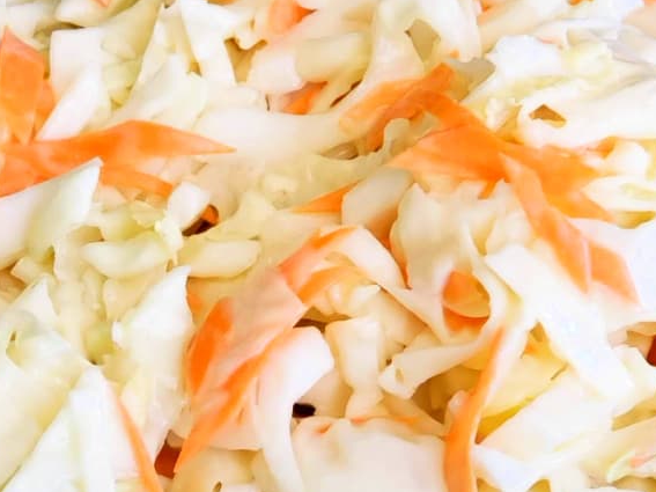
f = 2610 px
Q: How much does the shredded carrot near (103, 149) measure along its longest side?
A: 0.035 m
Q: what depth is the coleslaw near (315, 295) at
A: 0.376 m
